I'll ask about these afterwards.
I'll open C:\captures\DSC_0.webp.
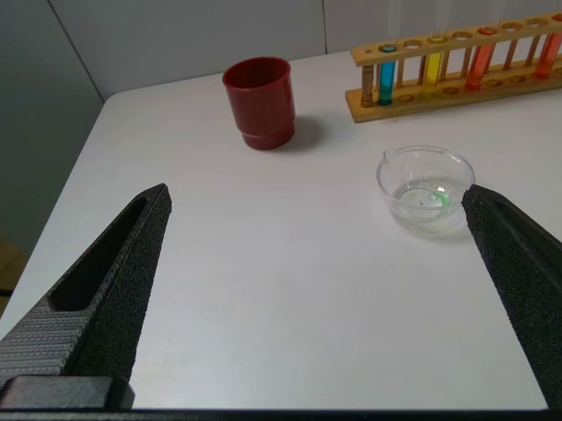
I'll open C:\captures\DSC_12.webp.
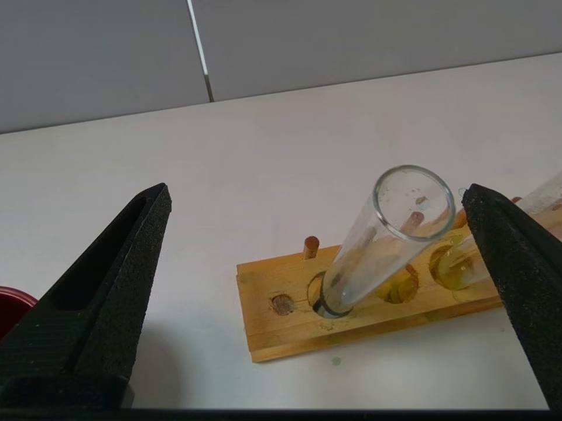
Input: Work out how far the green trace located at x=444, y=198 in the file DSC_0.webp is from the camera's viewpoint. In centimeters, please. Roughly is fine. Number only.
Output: 38
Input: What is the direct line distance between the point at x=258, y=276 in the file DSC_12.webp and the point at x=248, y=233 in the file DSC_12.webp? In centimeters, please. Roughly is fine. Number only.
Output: 11
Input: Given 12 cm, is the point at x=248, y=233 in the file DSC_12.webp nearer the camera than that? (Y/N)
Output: N.
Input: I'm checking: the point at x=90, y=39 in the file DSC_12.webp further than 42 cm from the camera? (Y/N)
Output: N.
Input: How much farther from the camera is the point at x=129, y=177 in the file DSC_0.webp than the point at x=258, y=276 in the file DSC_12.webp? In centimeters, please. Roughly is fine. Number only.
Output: 30
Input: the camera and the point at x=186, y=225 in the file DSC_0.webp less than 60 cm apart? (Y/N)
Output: Y.
